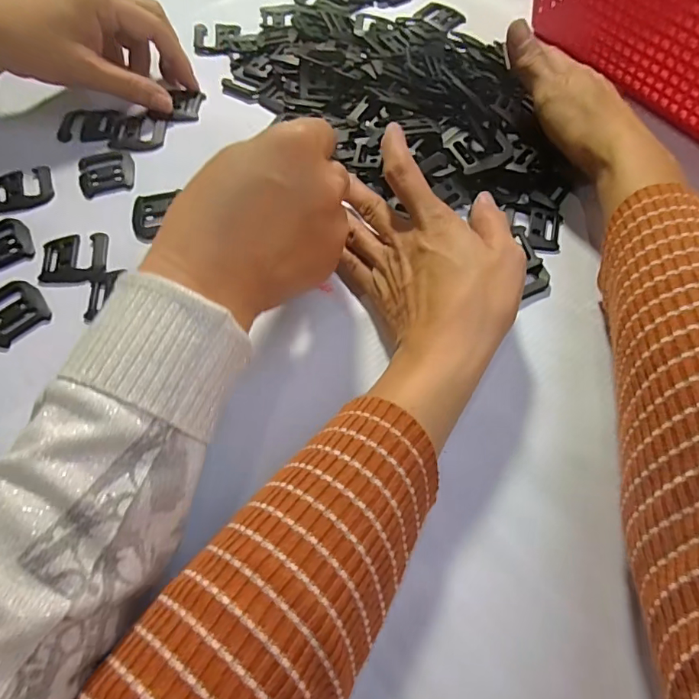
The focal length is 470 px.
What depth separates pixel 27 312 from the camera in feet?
0.953

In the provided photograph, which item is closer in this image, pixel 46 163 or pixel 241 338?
pixel 241 338

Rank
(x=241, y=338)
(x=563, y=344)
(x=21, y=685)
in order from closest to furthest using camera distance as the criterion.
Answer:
(x=21, y=685), (x=241, y=338), (x=563, y=344)

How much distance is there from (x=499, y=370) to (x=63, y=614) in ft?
0.714

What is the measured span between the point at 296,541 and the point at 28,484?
0.086 m

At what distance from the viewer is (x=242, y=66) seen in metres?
0.406

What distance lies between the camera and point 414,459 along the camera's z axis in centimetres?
18.7

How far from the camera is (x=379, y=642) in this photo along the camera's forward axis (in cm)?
19.9

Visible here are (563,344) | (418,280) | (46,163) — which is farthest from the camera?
(46,163)

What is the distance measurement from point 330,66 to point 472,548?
0.355 metres

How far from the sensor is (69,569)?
0.147m

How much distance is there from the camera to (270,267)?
8.30 inches

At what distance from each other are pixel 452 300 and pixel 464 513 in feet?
0.341

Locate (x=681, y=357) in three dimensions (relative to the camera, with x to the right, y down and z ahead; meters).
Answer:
(0.132, 0.003, 0.179)

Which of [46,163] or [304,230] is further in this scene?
[46,163]

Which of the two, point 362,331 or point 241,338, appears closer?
point 241,338

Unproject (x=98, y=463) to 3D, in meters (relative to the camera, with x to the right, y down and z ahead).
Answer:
(-0.083, 0.038, 0.162)

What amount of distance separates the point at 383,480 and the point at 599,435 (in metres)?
0.131

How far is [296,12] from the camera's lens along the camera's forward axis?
43.8 cm

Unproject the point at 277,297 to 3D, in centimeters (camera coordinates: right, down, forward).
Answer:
(-3.3, -2.4, 22.4)

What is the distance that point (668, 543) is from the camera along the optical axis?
0.532 ft

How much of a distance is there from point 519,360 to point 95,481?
212 mm

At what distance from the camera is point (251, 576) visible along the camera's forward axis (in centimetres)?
15.8
